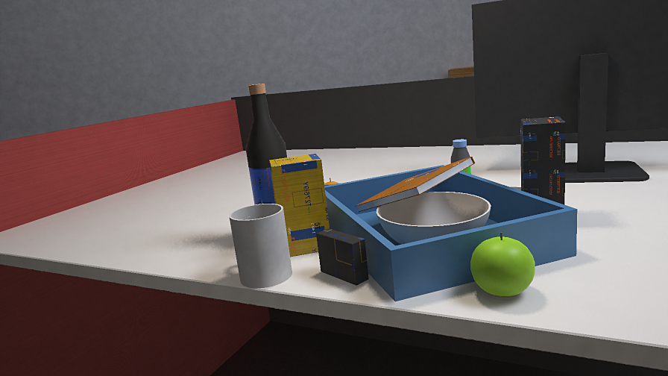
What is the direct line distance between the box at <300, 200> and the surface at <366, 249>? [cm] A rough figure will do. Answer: 16 cm
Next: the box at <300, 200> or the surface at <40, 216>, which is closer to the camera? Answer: the box at <300, 200>
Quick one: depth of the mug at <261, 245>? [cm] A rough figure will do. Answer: 72 cm
